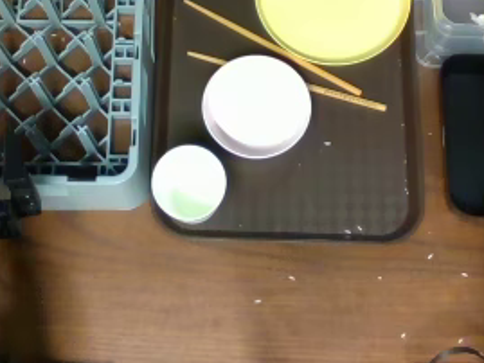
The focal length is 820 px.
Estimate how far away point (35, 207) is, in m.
0.74
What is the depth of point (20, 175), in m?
0.71
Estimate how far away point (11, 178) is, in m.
0.71
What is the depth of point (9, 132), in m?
0.75
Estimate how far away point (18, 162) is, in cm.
72.0
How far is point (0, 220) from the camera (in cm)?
69.8
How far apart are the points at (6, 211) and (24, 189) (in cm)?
2.8
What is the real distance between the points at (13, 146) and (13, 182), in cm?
4.2
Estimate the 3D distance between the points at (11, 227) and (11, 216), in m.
0.03
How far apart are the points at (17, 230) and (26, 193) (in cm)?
3.7
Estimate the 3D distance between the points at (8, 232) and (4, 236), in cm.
1.1
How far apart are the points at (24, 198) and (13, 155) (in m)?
0.04
